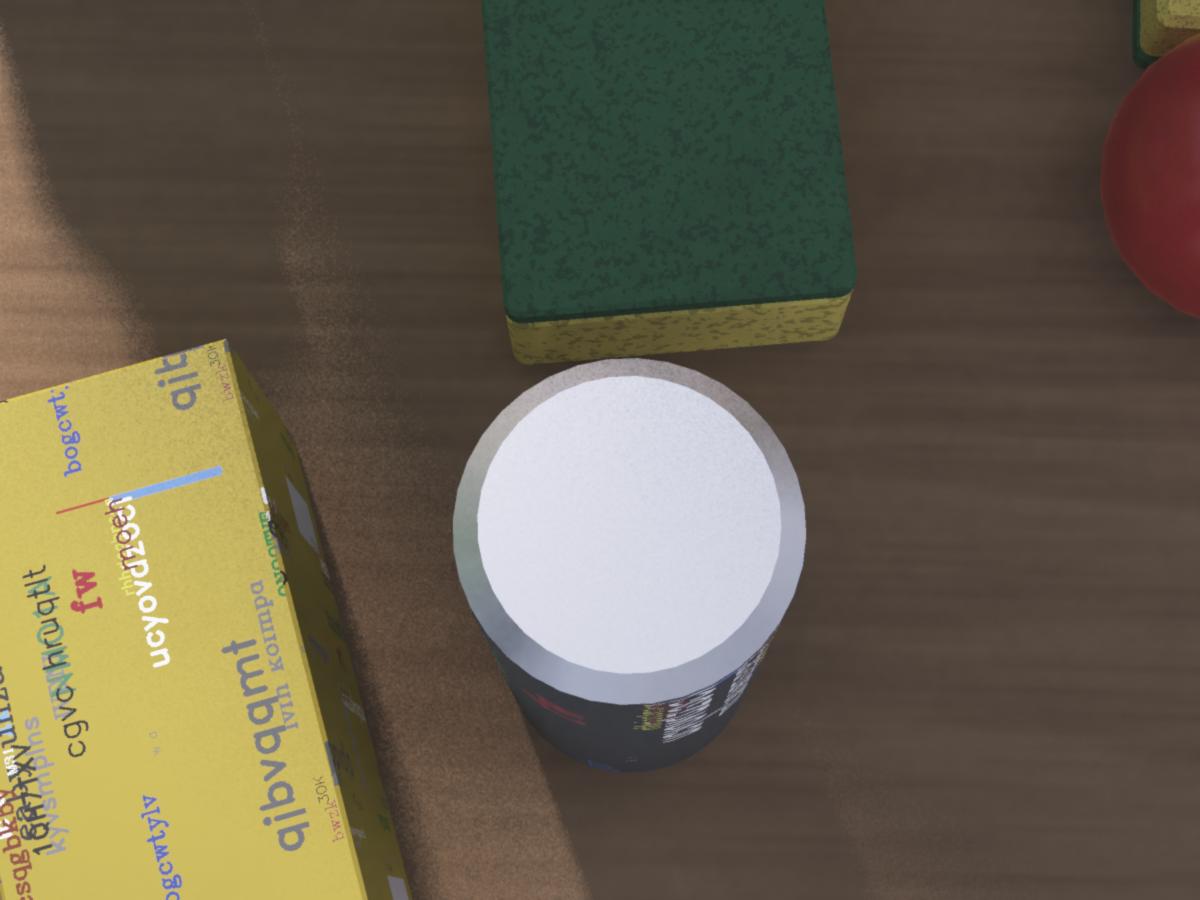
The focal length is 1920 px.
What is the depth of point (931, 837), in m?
0.403
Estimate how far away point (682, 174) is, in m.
0.401
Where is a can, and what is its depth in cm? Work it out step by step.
Location: (629, 556)
Opposite edges: (462, 479), (774, 635)
Apparent size = sqrt((774 - 462)^2 + (635 - 479)^2) = 349 px
Actual size ≈ 5.2 cm
Distance = focal length * actual size / apparent size = 1920 * 5.2 / 349 = 28.6 cm
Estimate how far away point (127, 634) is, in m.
0.341
